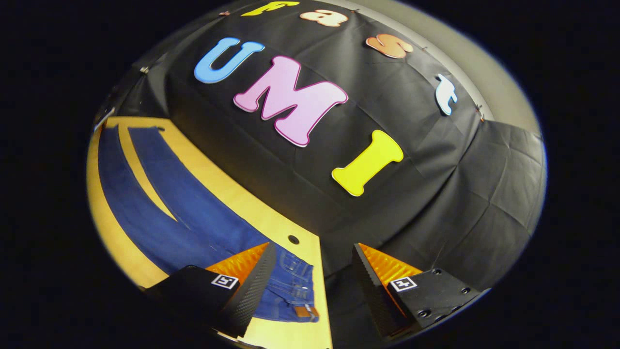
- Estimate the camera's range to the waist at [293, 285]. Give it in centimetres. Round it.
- around 35 cm
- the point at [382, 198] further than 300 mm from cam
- yes
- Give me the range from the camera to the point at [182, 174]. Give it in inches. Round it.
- around 16 in
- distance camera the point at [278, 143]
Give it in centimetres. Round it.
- around 55 cm
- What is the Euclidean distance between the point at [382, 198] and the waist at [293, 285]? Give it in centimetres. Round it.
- around 54 cm
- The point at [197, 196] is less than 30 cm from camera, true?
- no
